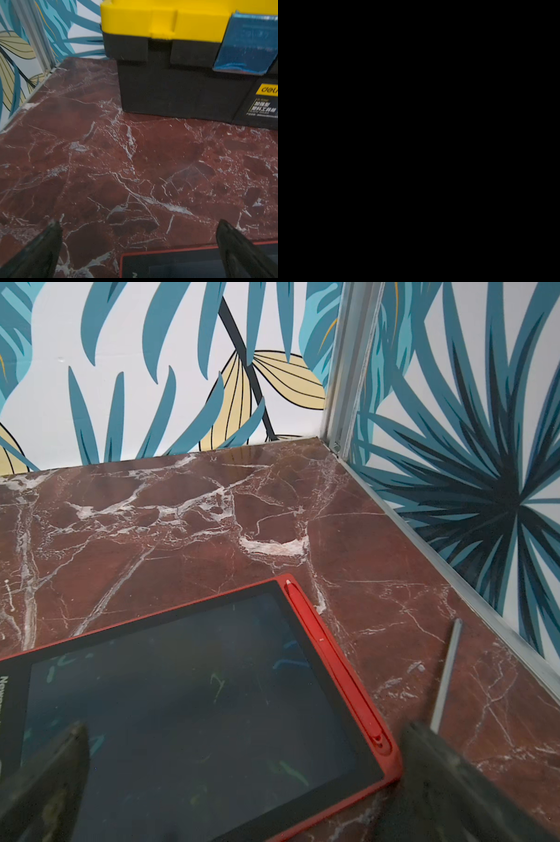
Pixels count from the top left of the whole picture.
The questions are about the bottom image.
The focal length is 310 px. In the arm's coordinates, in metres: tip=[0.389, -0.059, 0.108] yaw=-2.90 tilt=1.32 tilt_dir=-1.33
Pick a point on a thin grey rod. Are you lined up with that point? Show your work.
Thin grey rod: at (446, 674)
Spot straight below the gripper: (245, 817)
Offset right in the image ≈ 0.128 m
Offset up in the image ≈ 0.067 m
Image right, in the arm's axes = (cos(yaw), sin(yaw)) = (cos(-2.90), sin(-2.90)) = (-0.971, -0.239)
Image up, in the arm's axes = (-sin(yaw), cos(yaw)) = (0.239, -0.971)
Move = offset right × image right + offset up × image up = 0.128 × (-0.971, -0.239) + 0.067 × (0.239, -0.971) = (-0.108, -0.096) m
New position = tip + move = (0.389, -0.059) + (-0.108, -0.096) = (0.281, -0.155) m
Length of the move = √((-0.108)² + (-0.096)²) = 0.144 m
Lined up (within 0.02 m)? 0.144 ≥ 0.02, so no
